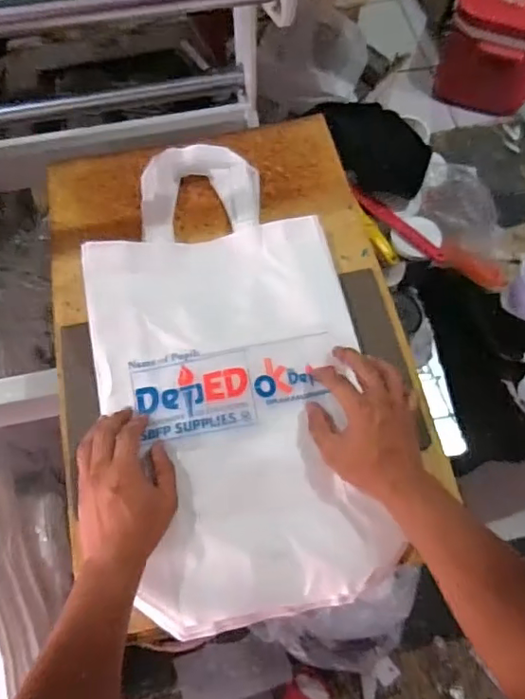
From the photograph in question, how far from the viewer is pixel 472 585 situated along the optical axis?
0.43 meters

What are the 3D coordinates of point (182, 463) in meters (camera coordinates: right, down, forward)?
(-0.084, 0.119, 0.575)

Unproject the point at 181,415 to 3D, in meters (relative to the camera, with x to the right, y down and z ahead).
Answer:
(-0.087, 0.071, 0.590)

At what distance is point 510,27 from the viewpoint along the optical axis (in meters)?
1.77

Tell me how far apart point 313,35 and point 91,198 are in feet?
3.83

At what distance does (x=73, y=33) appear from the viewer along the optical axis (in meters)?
0.95

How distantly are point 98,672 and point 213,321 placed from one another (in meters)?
0.36

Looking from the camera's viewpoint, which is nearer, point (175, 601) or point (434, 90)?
point (175, 601)

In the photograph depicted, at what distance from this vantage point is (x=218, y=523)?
55.2cm

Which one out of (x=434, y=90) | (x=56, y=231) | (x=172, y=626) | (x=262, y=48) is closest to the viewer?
(x=172, y=626)

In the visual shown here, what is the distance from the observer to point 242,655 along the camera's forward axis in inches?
50.12

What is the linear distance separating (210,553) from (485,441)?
775 millimetres

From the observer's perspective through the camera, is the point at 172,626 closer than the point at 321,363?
Yes

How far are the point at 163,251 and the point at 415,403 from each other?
0.34m

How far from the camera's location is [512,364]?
1094 mm

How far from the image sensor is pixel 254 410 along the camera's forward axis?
59.7 cm

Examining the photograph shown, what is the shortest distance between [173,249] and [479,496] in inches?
48.21

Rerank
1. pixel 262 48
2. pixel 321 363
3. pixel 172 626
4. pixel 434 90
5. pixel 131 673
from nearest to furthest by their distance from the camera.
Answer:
pixel 172 626 < pixel 321 363 < pixel 131 673 < pixel 262 48 < pixel 434 90

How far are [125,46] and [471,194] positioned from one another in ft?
2.31

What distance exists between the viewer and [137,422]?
57.8 cm

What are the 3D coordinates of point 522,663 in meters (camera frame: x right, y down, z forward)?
(0.180, 0.218, 0.381)

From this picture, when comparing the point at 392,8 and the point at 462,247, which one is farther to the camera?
the point at 392,8

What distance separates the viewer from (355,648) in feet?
4.01
